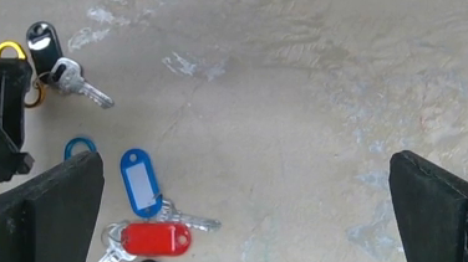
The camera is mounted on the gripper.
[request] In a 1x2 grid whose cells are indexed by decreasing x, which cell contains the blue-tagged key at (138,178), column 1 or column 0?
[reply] Column 1
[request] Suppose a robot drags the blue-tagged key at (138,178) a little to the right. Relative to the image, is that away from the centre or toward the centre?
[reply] Toward the centre
